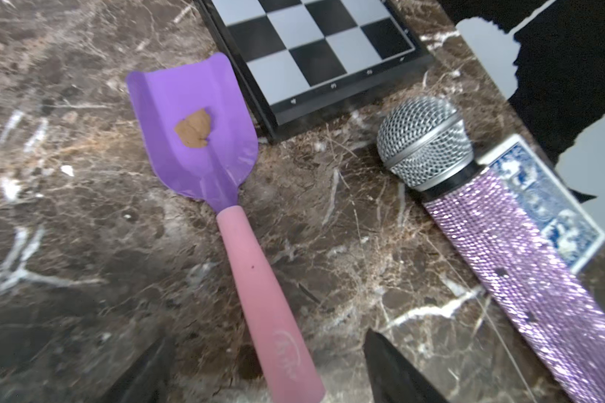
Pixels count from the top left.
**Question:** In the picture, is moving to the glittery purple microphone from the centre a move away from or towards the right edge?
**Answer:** Towards.

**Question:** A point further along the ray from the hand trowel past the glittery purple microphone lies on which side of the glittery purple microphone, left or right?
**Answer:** Right.

